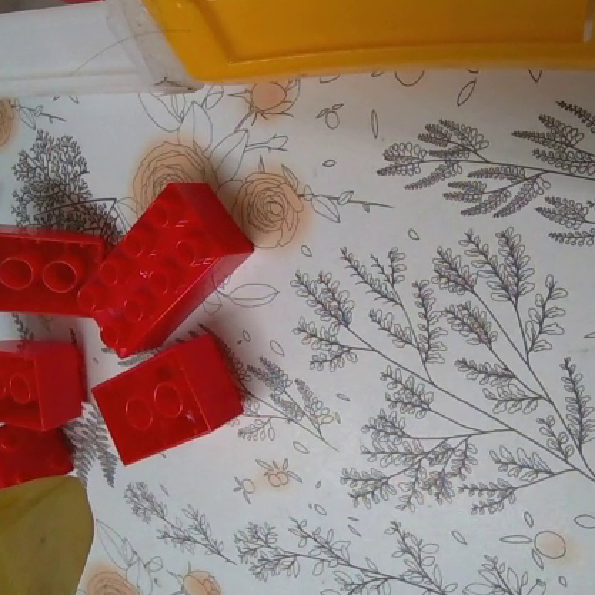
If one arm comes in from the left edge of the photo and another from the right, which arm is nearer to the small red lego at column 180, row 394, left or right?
left
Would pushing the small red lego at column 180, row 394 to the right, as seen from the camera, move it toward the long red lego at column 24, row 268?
no
